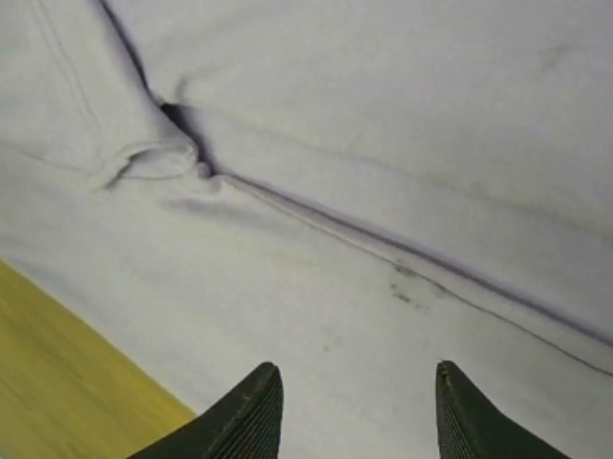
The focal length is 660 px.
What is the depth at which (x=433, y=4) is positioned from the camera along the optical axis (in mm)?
174

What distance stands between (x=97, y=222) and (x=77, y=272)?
4.4 centimetres

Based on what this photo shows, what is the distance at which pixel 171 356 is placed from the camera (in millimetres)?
319

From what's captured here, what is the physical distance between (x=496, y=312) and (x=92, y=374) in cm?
29.1

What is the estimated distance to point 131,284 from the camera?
33.0 centimetres

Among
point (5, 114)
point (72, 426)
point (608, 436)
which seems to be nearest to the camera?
point (608, 436)

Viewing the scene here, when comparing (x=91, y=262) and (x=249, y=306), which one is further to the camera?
(x=91, y=262)

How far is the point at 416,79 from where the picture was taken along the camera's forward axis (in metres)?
0.182

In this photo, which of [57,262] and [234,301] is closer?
[234,301]

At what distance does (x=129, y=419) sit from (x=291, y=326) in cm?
17.3

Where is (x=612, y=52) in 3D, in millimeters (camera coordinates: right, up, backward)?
(67, 39, -142)

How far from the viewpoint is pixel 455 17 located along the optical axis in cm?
16.9

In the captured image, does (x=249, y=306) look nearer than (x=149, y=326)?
Yes

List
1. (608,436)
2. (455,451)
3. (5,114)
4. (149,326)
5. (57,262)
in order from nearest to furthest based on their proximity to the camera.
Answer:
1. (455,451)
2. (608,436)
3. (149,326)
4. (5,114)
5. (57,262)

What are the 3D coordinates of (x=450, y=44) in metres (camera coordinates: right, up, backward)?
(0.038, 0.048, -0.172)

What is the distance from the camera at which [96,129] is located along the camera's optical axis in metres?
0.316

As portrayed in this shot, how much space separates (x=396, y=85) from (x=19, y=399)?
436 mm

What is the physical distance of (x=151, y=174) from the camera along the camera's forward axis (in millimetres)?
294

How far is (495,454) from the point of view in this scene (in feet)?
0.283

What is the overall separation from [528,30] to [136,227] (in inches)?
8.35

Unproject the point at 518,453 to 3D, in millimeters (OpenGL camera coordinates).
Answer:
(30, -31, -87)

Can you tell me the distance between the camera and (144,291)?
32.3 centimetres
